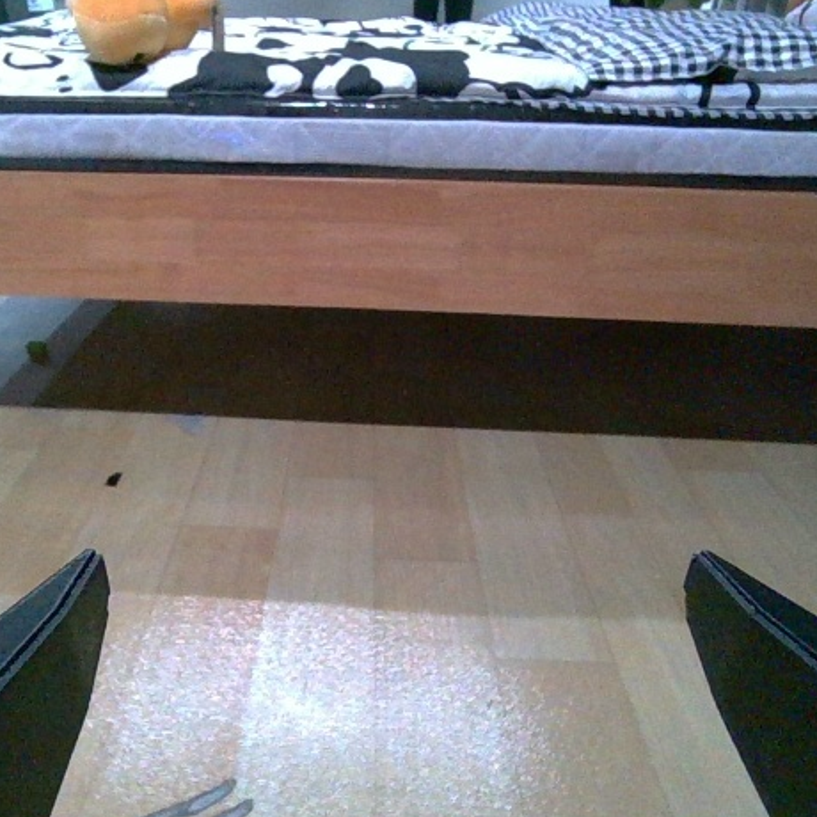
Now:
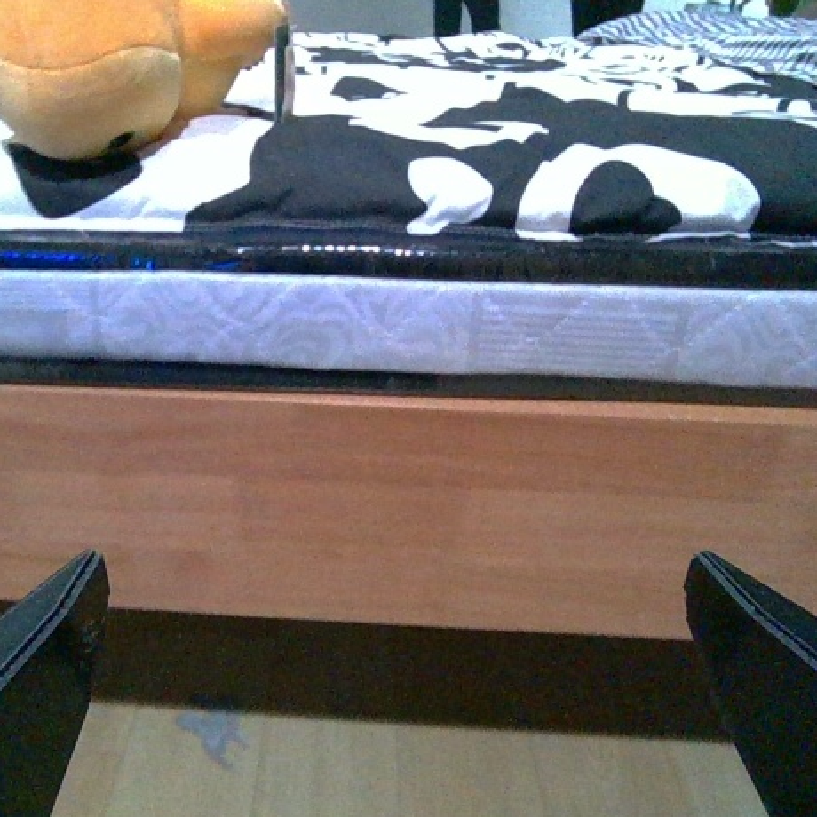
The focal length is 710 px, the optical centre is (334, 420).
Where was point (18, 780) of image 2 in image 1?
on the gripper
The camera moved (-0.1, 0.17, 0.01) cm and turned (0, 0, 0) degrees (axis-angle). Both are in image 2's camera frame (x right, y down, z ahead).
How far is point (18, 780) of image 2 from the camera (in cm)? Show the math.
Match in image 1: it moves with the camera, so can't triangulate
Estimated depth ≈ 7.4 cm
